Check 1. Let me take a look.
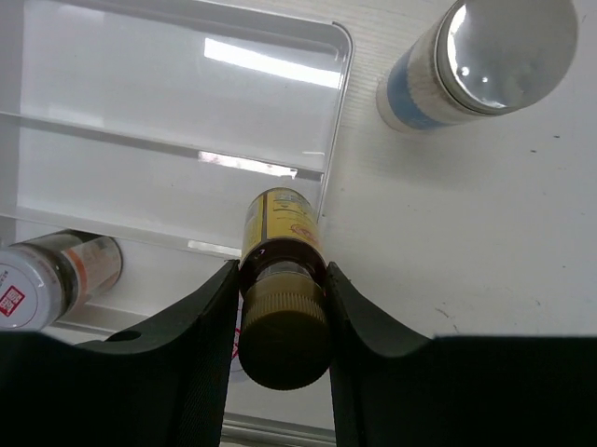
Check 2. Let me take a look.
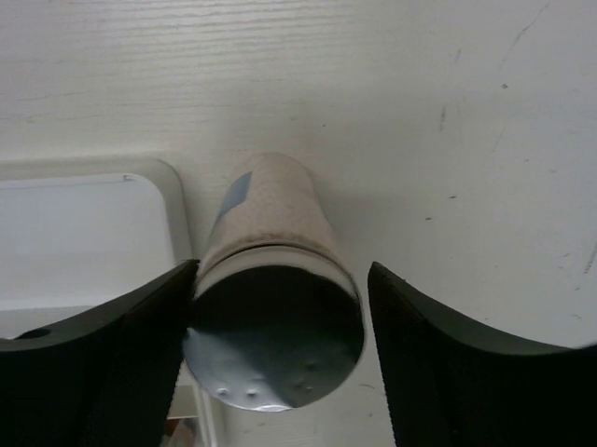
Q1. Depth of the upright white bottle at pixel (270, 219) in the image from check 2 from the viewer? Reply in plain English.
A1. About 12.7 centimetres.

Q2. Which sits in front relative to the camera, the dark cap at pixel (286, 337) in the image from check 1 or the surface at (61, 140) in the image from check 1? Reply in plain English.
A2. The closer one is the dark cap at pixel (286, 337) in the image from check 1.

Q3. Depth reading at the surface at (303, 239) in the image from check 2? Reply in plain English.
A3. The surface at (303, 239) in the image from check 2 sits about 11.7 centimetres away.

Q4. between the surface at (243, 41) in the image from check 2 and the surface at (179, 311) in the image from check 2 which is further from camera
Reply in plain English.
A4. The surface at (243, 41) in the image from check 2, it's more distant.

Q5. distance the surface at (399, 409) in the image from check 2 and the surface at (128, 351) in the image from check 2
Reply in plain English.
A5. Estimated: 7.7 centimetres.

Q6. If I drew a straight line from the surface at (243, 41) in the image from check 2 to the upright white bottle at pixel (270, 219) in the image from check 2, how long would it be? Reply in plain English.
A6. Looks like 13.7 centimetres.

